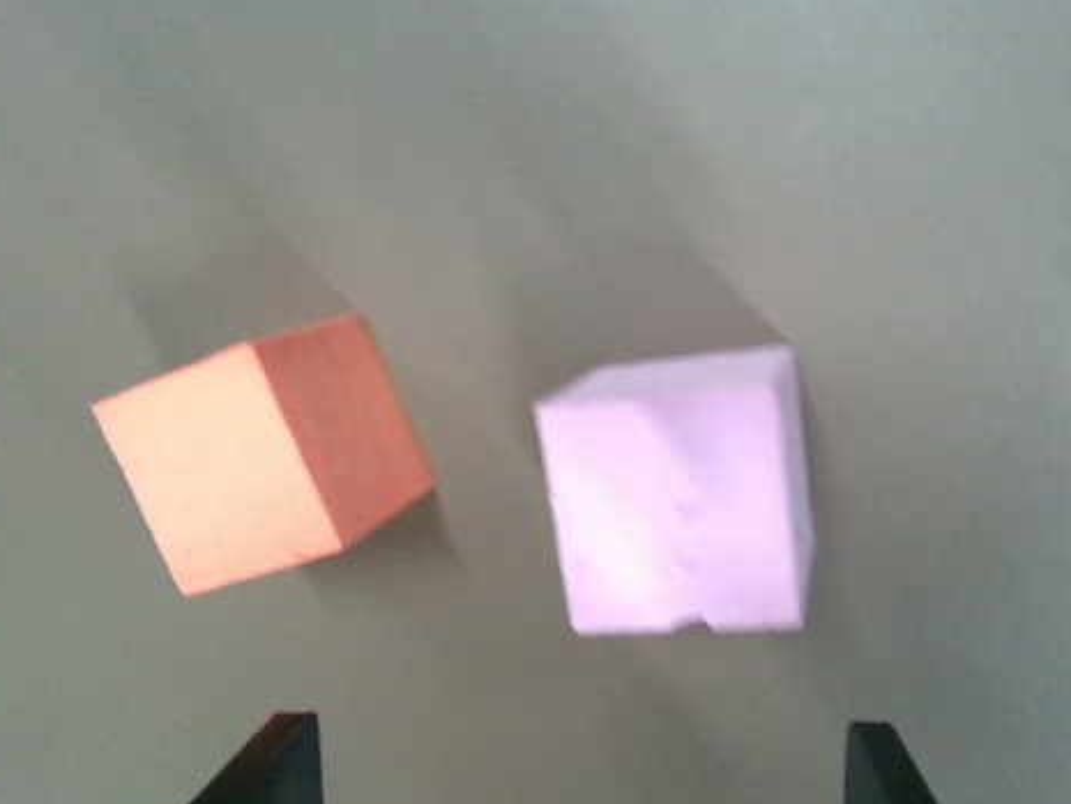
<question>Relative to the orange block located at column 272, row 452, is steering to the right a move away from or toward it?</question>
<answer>away from</answer>
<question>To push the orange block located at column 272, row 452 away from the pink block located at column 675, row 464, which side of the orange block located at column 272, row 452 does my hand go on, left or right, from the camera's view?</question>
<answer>right</answer>
